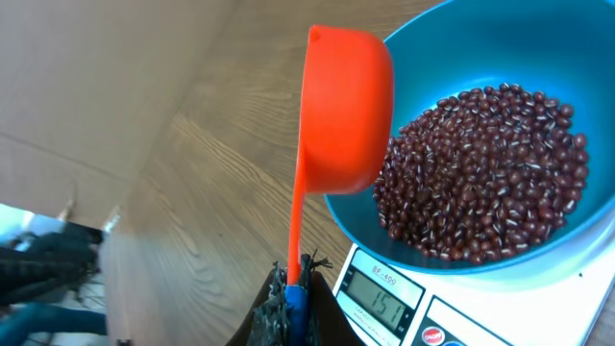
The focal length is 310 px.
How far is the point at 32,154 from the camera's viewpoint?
69.4 centimetres

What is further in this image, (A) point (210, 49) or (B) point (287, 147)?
(A) point (210, 49)

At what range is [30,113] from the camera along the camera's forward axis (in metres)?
0.67

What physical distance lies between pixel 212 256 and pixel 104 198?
531 millimetres

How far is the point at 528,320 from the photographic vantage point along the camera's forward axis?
0.17m

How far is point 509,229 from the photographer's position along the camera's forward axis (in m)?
0.17

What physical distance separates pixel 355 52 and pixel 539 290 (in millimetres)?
174

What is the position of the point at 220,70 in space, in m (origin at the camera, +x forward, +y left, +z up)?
(0.726, 0.197, 0.236)

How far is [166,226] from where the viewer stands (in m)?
0.59

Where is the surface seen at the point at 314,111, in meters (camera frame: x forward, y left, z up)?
(0.098, -0.003, 0.019)

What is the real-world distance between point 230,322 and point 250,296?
0.141 ft

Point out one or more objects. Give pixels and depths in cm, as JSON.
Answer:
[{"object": "beans", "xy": [480, 173], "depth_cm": 18.6}, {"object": "display", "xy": [378, 294], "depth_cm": 24.3}]

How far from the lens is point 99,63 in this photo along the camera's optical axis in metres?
0.70

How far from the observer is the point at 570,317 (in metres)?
0.16

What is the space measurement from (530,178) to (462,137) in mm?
48

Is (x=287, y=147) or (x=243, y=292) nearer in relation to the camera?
(x=243, y=292)

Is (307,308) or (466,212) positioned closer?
(307,308)

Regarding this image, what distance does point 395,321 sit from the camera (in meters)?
0.23
